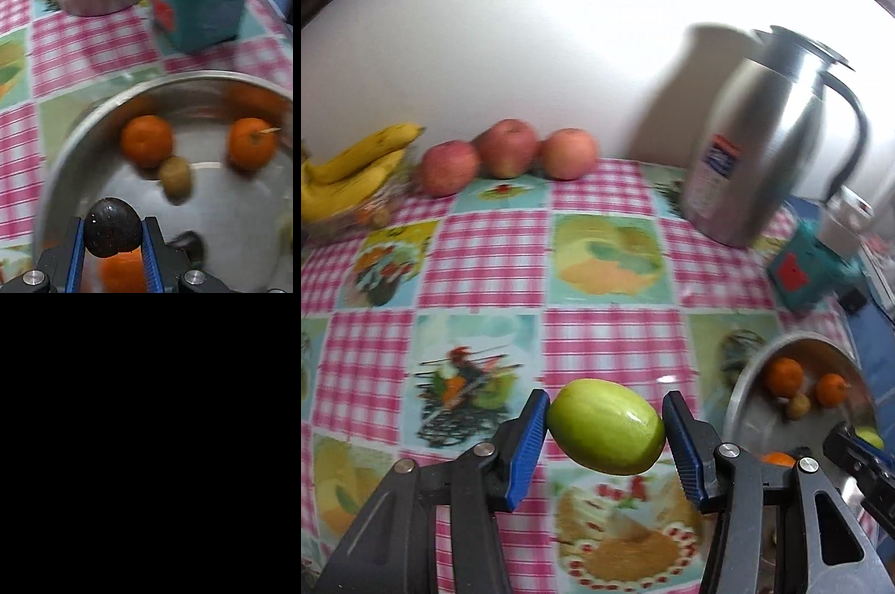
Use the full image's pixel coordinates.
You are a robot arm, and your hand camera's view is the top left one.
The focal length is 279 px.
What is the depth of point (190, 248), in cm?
16.1
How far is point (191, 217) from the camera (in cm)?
18.9
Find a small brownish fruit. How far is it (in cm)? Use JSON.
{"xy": [176, 177], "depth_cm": 18.0}
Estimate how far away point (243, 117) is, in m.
0.194
